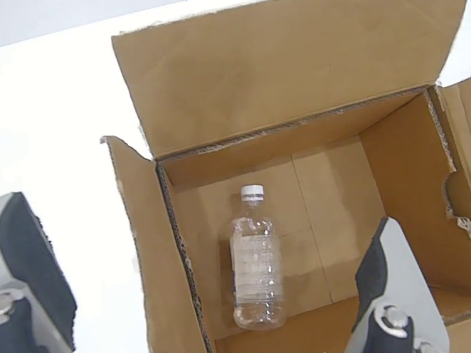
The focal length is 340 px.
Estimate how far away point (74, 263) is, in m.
0.477
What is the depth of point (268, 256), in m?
0.431
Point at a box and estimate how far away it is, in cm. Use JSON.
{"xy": [312, 95], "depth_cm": 32.5}
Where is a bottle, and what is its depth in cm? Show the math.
Pixel: (255, 241)
Endpoints: (253, 185), (260, 329)
Size in the image = √((260 − 253)² + (329 − 185)²) = 144 px
Physical size ≈ 18.5 cm
Depth = focal length × physical size / size in the image = 340 × 18.5 / 144 = 43.7 cm
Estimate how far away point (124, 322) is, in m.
0.471
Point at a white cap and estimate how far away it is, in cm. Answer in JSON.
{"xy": [249, 192], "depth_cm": 44.7}
